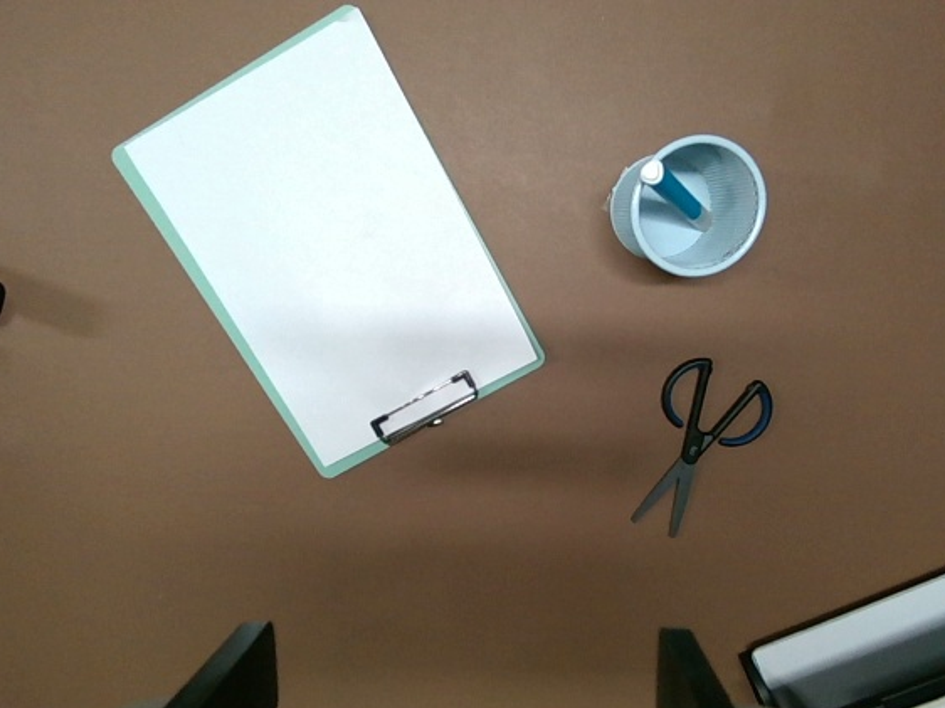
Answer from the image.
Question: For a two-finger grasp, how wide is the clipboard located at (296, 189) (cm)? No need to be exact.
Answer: 22 centimetres.

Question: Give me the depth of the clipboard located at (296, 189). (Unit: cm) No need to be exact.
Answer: 51 centimetres.

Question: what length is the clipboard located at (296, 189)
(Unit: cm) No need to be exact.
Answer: 31 centimetres.

